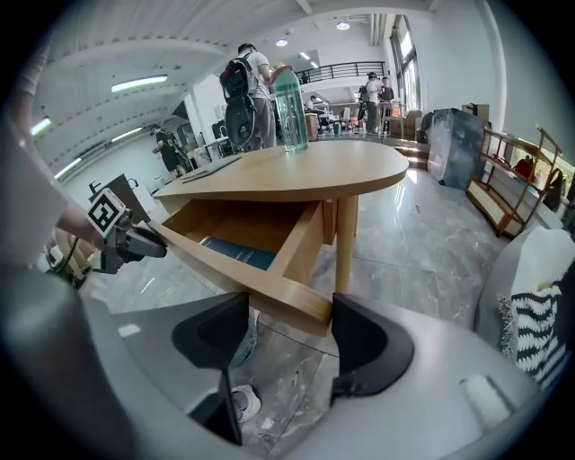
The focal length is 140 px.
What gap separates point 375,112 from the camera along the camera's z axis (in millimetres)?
2252

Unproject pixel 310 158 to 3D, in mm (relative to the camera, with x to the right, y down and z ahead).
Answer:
(41, -137, 254)

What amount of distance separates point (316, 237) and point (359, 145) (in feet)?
1.100

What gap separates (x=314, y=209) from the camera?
0.562ft

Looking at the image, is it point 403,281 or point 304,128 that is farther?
point 403,281

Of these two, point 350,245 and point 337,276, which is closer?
point 350,245

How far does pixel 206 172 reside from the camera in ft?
1.134

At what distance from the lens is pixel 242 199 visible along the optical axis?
0.178 meters

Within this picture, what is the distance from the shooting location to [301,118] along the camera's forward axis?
0.320 m

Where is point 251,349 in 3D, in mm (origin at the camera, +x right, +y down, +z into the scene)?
(-126, 398, 340)

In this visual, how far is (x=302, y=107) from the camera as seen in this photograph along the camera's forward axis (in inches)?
12.10

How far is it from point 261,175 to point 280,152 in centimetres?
25.0

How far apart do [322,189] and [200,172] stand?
38.8cm

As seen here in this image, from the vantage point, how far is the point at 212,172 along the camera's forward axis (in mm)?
353

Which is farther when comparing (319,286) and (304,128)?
(319,286)

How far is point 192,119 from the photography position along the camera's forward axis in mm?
2967

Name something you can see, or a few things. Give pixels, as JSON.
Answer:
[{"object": "background people", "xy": [252, 91]}]

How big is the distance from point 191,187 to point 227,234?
0.147 m
